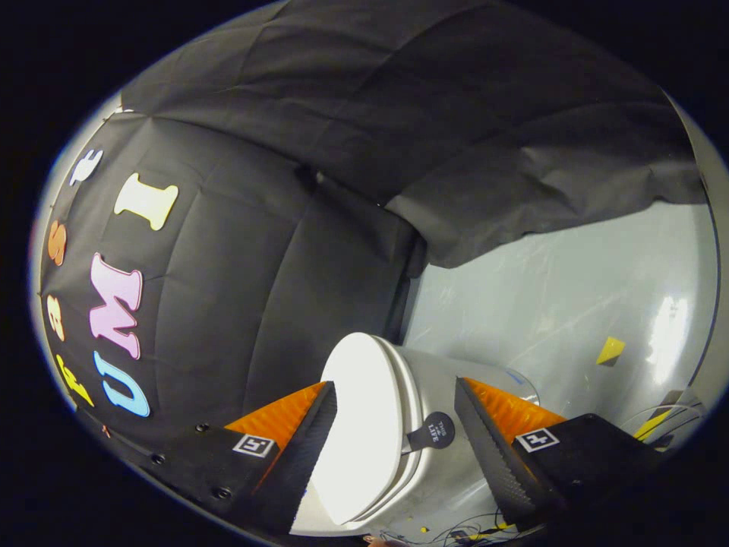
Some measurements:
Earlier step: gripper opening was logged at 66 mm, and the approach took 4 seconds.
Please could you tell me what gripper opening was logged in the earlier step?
66 mm
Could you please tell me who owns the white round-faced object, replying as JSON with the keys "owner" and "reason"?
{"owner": null, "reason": "The photo does not show who owns it, so I can't tell."}
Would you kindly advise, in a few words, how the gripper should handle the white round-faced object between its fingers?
Close gently and evenly on its sides.
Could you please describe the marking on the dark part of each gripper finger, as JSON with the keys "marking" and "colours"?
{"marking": "square, tag-like pattern", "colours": ["black", "white"]}
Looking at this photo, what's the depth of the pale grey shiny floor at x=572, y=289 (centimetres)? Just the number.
35.8
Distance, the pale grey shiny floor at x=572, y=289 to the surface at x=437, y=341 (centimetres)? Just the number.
42.5
